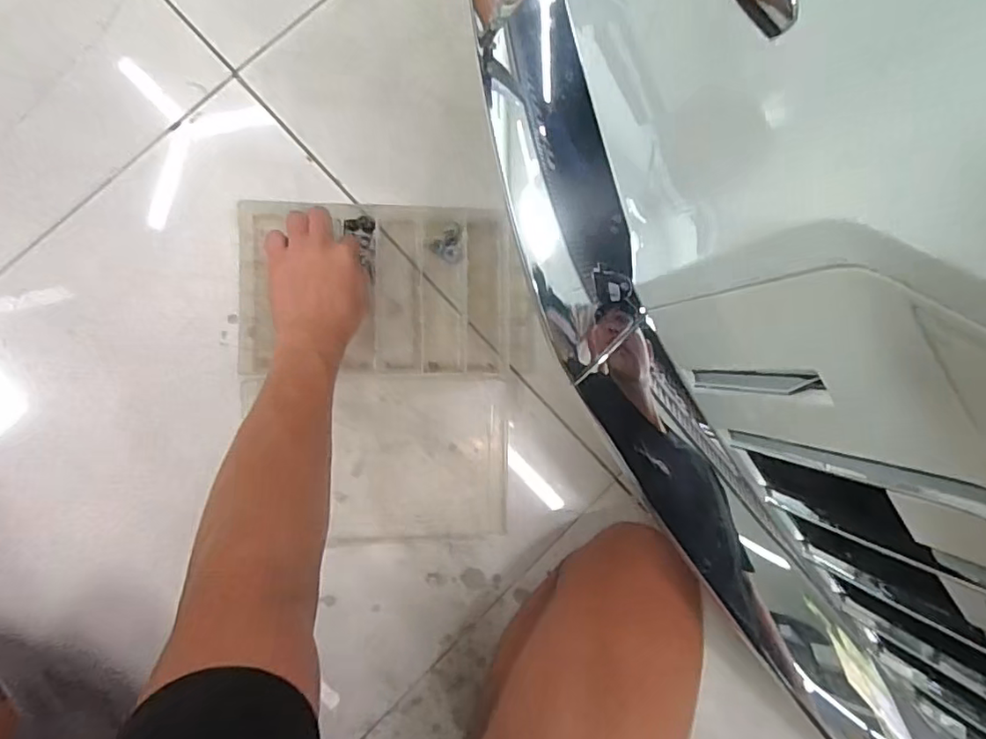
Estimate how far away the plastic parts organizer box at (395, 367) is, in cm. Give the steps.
Opposite edges: (371, 205), (371, 542)
Physical span ≈ 35.5 cm
Apparent span = 542 - 205 = 337 px
Focal length ≈ 590 px
Depth = focal length · physical span / apparent span = 590 · 35.5 / 337 = 62.2 cm
